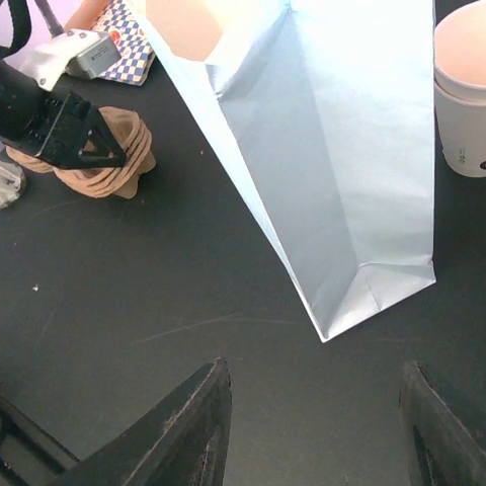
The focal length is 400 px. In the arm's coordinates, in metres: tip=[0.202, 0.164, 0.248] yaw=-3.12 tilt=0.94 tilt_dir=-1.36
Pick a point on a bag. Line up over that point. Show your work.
Bag: pixel (309, 93)
Where the gripper would land: (392, 421)
Error right in the image ≈ -0.005 m
Error up in the image ≈ 0.112 m
Image right, in the arm's axes = (cos(yaw), sin(yaw)) = (cos(-3.12), sin(-3.12)) = (-1.000, -0.022)
Image up, in the arm's axes = (-sin(yaw), cos(yaw)) = (0.022, -1.000)
Move = error right × image right + error up × image up = -0.005 × (-1.000, -0.022) + 0.112 × (0.022, -1.000) = (0.007, -0.112) m
Goal = tip + move = (0.202, 0.164) + (0.007, -0.112) = (0.209, 0.052) m
Length of the move = √(0.007² + (-0.112)²) = 0.112 m
Lined up already (within 0.02 m)? 0.112 ≥ 0.02, so no
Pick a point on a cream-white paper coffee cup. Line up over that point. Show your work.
Cream-white paper coffee cup: pixel (482, 134)
Where the gripper would land: (392, 421)
Error right in the image ≈ 0.093 m
Error up in the image ≈ 0.198 m
Image right, in the arm's axes = (cos(yaw), sin(yaw)) = (cos(-3.12), sin(-3.12)) = (-1.000, -0.022)
Image up, in the arm's axes = (-sin(yaw), cos(yaw)) = (0.022, -1.000)
Move = error right × image right + error up × image up = 0.093 × (-1.000, -0.022) + 0.198 × (0.022, -1.000) = (-0.089, -0.200) m
Goal = tip + move = (0.202, 0.164) + (-0.089, -0.200) = (0.113, -0.036) m
Length of the move = √((-0.089)² + (-0.200)²) = 0.219 m
Lined up already (within 0.02 m)? 0.219 ≥ 0.02, so no
